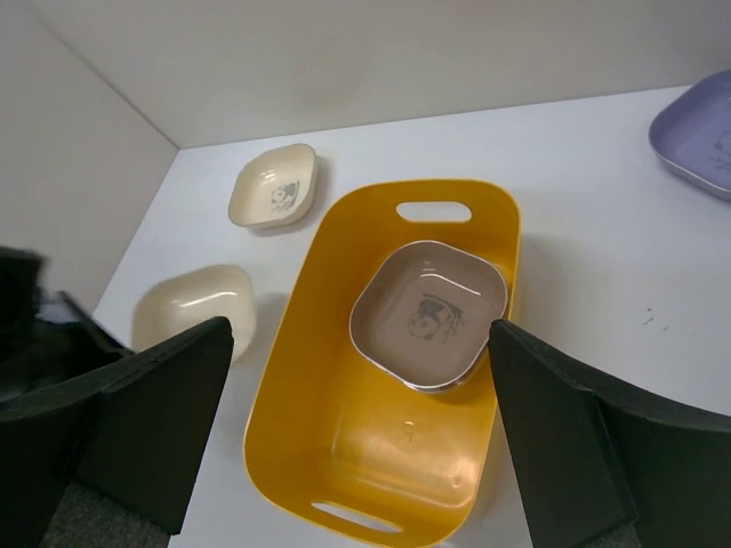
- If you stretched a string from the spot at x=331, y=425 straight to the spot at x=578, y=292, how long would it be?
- Around 28.8 cm.
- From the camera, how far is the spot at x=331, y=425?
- 47.4 cm, roughly.
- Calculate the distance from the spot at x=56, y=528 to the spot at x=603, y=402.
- They're about 9.3 cm apart.
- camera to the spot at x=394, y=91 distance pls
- I'd estimate 62.3 cm.
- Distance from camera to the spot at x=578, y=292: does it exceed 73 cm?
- no
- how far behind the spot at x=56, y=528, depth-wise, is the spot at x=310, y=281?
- Close to 38.3 cm.
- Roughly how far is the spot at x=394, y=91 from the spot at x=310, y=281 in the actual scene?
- About 32.4 cm, straight-line.
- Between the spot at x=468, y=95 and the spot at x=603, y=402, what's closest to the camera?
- The spot at x=603, y=402 is closer.
